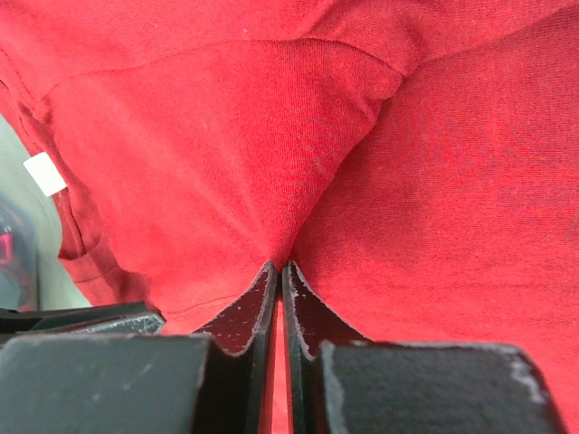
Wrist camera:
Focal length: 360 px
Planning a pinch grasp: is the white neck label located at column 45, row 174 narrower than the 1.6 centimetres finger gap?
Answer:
no
